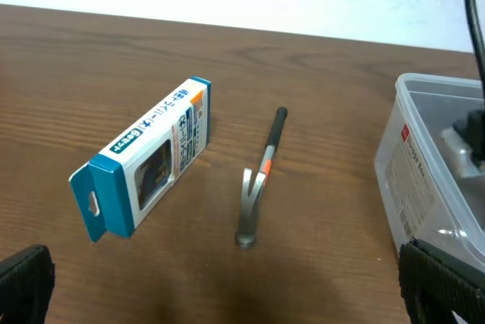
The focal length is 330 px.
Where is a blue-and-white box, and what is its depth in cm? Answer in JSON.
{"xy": [143, 157], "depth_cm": 23.8}
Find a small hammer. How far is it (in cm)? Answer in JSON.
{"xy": [256, 187], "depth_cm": 23.7}
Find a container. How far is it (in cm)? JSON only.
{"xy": [431, 178], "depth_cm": 20.7}
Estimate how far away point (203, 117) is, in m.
0.312
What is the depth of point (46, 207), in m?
0.280
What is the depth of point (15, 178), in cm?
30.1
